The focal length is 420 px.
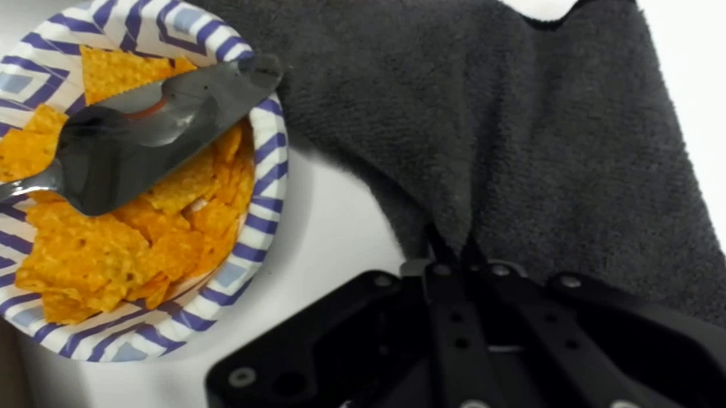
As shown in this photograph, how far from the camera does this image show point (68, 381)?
0.20 m

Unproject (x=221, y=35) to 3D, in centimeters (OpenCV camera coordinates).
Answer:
(-5.4, -6.5, 16.3)

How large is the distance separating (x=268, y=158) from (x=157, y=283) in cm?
8.1

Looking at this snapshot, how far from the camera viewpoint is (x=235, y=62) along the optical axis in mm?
161

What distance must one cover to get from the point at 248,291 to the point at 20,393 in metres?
0.10

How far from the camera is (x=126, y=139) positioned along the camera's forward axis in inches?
6.71

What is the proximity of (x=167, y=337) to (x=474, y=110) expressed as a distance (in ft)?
0.48

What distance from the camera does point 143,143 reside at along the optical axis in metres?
0.17

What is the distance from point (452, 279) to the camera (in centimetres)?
12.3

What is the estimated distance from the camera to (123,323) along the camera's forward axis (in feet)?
0.56

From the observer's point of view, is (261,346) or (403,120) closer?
(261,346)

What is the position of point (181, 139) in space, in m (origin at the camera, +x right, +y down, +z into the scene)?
(-0.071, -0.025, 0.166)

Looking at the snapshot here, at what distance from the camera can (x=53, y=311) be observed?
175 millimetres

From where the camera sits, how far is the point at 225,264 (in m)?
0.15

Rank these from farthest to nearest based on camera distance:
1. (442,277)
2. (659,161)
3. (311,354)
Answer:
(659,161) > (442,277) > (311,354)

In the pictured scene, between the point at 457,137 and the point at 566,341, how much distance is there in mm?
90

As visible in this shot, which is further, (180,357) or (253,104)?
(180,357)

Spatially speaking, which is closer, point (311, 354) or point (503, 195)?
point (311, 354)

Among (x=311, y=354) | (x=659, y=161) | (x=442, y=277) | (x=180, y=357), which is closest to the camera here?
(x=311, y=354)

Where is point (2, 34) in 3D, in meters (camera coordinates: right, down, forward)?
(-0.189, -0.089, 0.225)

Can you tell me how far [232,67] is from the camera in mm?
161

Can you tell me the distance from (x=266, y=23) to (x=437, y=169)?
0.10 m
